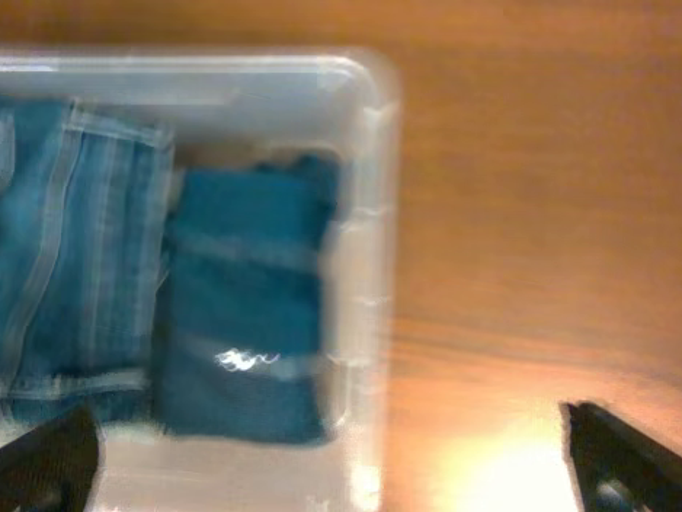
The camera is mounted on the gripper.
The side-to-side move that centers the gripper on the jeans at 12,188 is two hundred five millimetres left.
